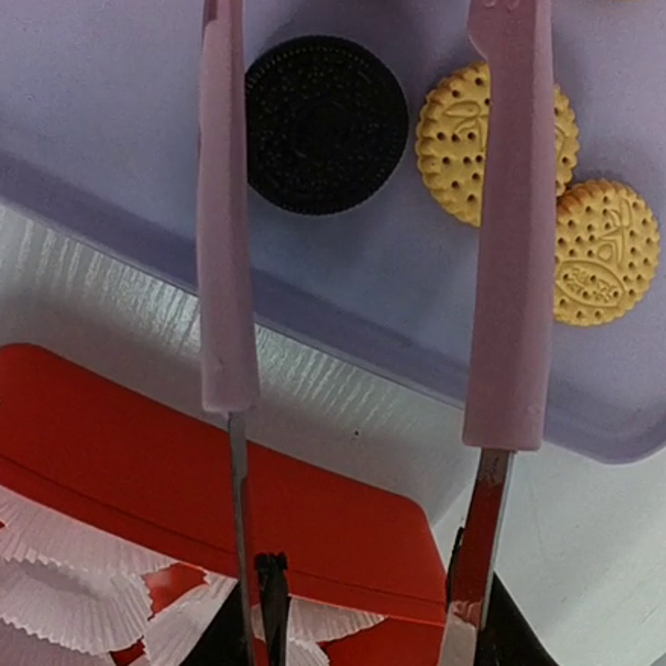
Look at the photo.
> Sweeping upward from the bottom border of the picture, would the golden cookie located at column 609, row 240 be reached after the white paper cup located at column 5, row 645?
yes
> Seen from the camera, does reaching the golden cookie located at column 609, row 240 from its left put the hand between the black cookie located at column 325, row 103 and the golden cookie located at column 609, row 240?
yes
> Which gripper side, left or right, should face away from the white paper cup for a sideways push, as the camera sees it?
right
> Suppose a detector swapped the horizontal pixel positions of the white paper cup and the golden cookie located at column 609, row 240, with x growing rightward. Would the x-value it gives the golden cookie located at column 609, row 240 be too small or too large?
too small
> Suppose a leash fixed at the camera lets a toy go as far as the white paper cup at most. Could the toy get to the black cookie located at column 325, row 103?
yes
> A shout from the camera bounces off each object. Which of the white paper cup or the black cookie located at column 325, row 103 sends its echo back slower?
the white paper cup
